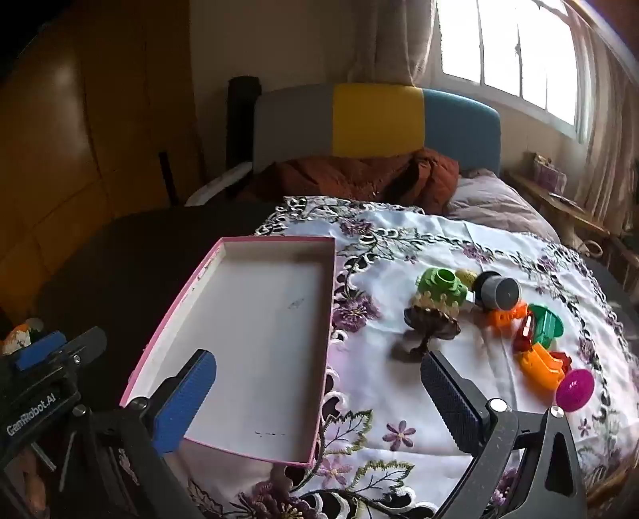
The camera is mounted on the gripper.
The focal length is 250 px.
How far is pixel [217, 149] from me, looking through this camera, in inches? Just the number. 50.5
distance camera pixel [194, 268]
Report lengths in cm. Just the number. 37.3
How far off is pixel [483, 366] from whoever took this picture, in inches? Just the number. 8.5
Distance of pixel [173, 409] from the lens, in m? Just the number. 0.067
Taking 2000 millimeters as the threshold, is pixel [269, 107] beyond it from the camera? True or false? False.
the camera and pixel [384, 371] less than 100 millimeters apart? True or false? False.
